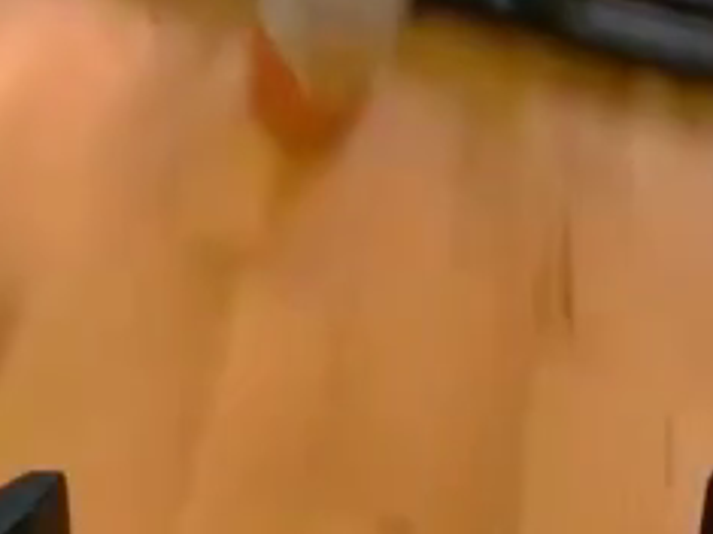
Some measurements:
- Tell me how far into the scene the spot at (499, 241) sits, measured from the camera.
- ~50.5 centimeters.
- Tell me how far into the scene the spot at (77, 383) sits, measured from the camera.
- ~41.6 centimeters.
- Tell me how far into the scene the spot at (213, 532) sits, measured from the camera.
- ~39.3 centimeters.
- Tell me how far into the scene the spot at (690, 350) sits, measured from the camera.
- ~49.2 centimeters.
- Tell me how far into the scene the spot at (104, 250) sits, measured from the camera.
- ~45.5 centimeters.
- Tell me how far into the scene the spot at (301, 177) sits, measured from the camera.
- ~50.2 centimeters.
